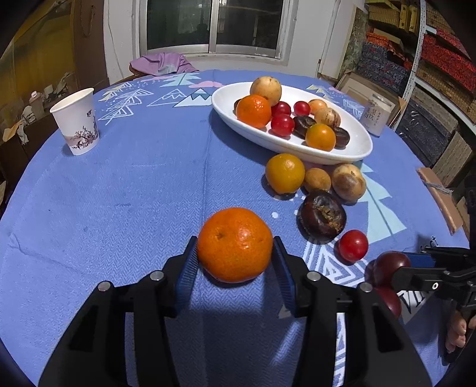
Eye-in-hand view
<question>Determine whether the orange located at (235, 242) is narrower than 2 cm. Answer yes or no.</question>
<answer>No.</answer>
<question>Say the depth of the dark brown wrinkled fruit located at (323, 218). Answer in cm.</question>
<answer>I'd say 13.5 cm.</answer>
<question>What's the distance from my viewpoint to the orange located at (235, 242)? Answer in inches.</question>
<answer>3.7 in from the camera.</answer>
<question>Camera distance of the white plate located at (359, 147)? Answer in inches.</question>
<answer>Around 8.9 in.</answer>
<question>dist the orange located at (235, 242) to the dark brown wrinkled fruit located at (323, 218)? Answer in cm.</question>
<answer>Close to 8.2 cm.</answer>
